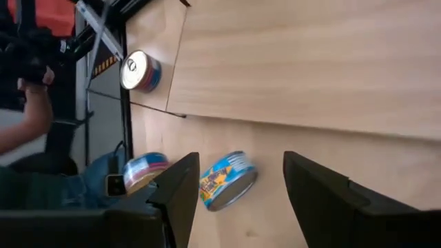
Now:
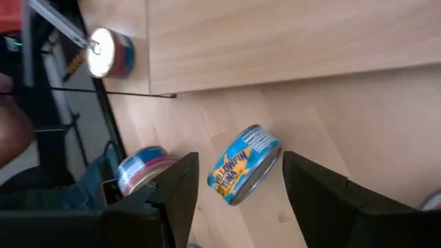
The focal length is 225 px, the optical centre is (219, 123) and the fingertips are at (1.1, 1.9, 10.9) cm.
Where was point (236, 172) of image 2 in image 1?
[217, 183]
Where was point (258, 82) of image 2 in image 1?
[253, 120]
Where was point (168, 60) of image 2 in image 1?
[187, 87]
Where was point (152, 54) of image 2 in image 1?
[175, 80]
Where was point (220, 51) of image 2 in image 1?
[226, 90]
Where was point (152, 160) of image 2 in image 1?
[155, 163]
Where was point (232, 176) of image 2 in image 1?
[213, 185]
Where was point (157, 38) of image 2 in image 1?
[182, 69]
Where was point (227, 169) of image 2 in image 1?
[210, 179]
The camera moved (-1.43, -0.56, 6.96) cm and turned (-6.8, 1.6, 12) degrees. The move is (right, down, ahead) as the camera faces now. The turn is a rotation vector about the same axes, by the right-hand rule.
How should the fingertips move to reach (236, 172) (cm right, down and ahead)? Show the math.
Match in image 1: (217, 183)
Lens distortion: small
With the camera's turn undone = (217, 183) rotated by (6.8, -1.6, -12) degrees = (220, 155)
Disparity in y = 155 - 172 = -17 px
Pixels from centre = 155 - 123 = 32 px
Depth = (focal length * move down - pixels from centre * move ahead) / disparity = (225 * (-0.56) - 32 * 6.96) / (-17) = (-126 - 222.72) / (-17) = -348.72 / (-17) = 20.5 cm
Right of the camera = (x - centre x) * depth / focal length = (236 - 219) * 20.5 / 225 = 1.5 cm
Down from the camera = (y - centre y) * depth / focal length = (172 - 123) * 20.5 / 225 = 4.5 cm
From the fingertips = (right, down, depth) - fingertips = (1.5, 4.5, 20.5) - (1.1, 1.9, 10.9) = (0.4, 2.6, 9.6) cm
Is that point where the fingertips would close? no
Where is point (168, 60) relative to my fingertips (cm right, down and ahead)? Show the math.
Match in image 1: (187, 87)
Lens distortion: small
With the camera's turn undone = (187, 87) rotated by (6.8, -1.6, -12) degrees = (170, 67)
Disparity in y = 67 - 60 = 7 px, too small to triangulate
Estimated depth: about 28.9 cm
Right of the camera = (x - centre x) * depth / focal length = (168 - 219) * 28.9 / 225 = -6.6 cm
Down from the camera = (y - centre y) * depth / focal length = (60 - 123) * 28.9 / 225 = -8.1 cm
From the fingertips = (right, down, depth) - fingertips = (-6.6, -8.1, 28.9) - (1.1, 1.9, 10.9) = (-7.7, -10.0, 18.0) cm
Is that point where the fingertips would close? no
